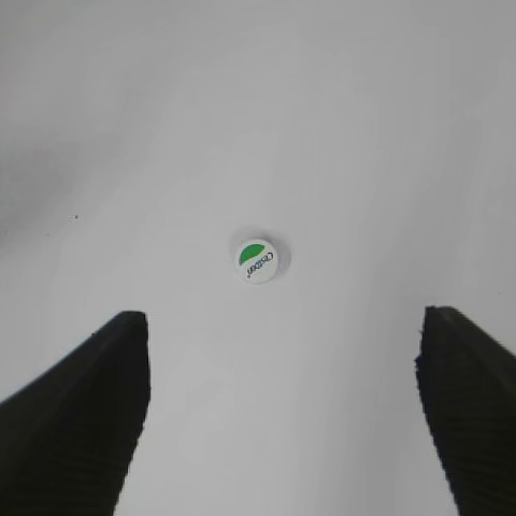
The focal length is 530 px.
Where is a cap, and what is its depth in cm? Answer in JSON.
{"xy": [257, 259], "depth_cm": 34.9}
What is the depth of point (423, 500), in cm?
35.0
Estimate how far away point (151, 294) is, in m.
0.357
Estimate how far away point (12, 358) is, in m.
0.349
